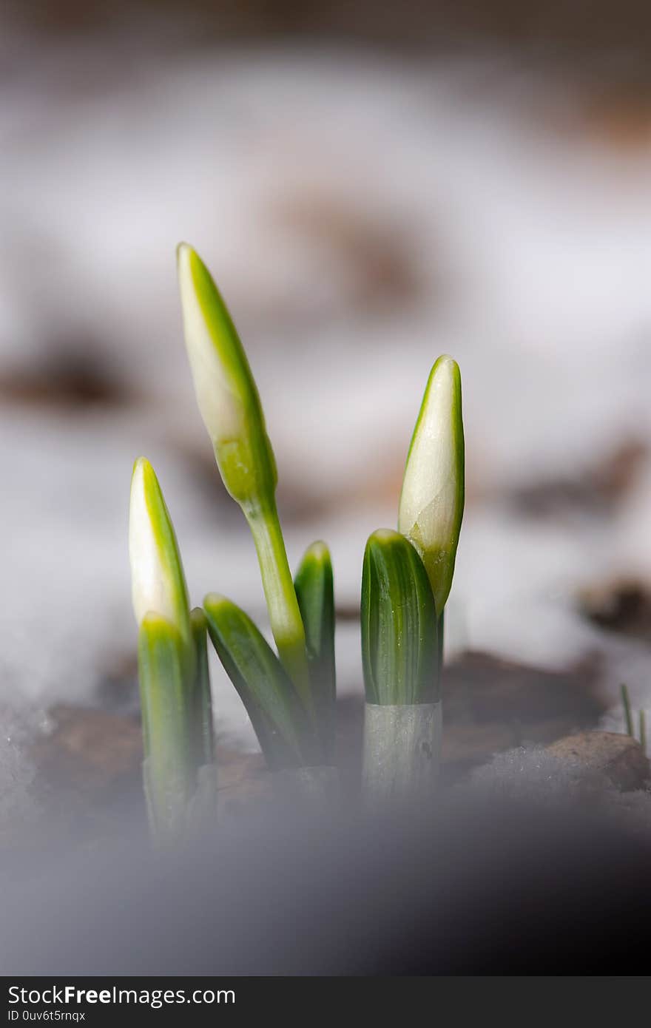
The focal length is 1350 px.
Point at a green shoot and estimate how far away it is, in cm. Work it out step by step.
Pixel: (319, 634)
Edges: (313, 544), (329, 758)
Size in the image = √((329 - 313)² + (758 - 544)²) = 215 px
Actual size ≈ 2.9 cm
Depth = focal length × actual size / size in the image = 1350 × 2.9 / 215 = 18.2 cm
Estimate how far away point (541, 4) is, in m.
0.252
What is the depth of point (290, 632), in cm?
17.4
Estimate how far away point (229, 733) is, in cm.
21.9
